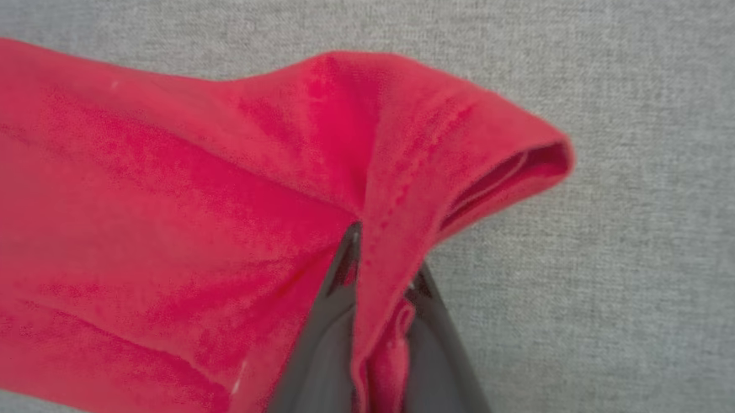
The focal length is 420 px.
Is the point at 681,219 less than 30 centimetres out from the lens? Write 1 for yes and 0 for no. 1
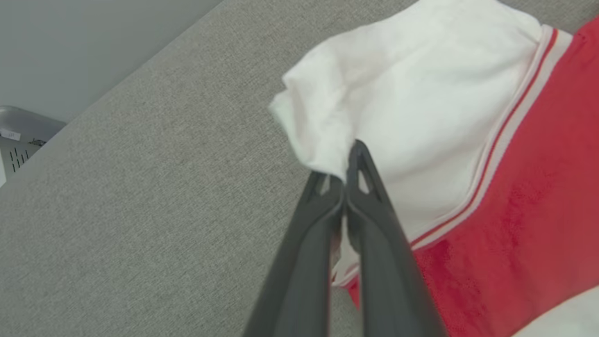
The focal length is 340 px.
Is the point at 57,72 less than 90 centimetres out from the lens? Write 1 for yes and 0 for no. 1
